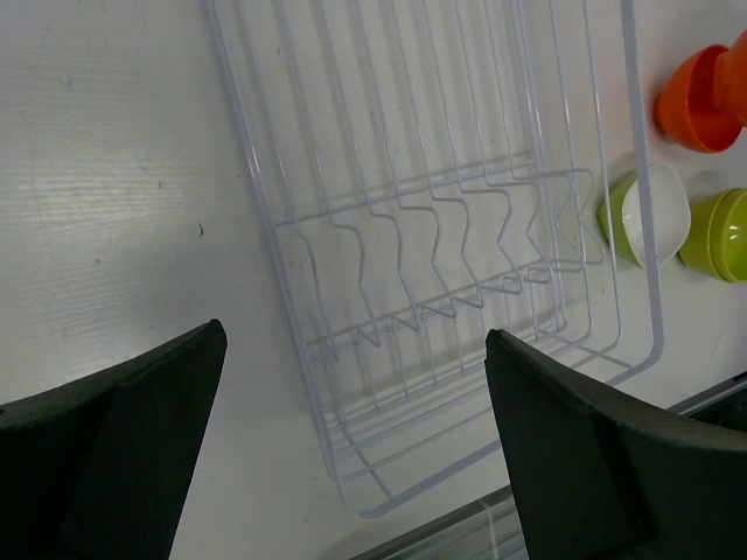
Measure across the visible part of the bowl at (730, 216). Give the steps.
Real size ≈ 10.0 cm
Edges: (728, 193), (728, 280)
Size in pixels = 280 - 193 = 87 px
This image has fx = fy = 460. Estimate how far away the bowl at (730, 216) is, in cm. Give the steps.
Distance = focal length × real size / size in pixels = 460 × 10.0 / 87 = 52.9 cm
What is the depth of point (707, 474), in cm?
5.0
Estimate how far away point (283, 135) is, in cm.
34.9
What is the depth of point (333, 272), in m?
0.377
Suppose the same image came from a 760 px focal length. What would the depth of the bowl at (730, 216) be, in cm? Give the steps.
Distance = focal length × real size / size in pixels = 760 × 10.0 / 87 = 87.4 cm
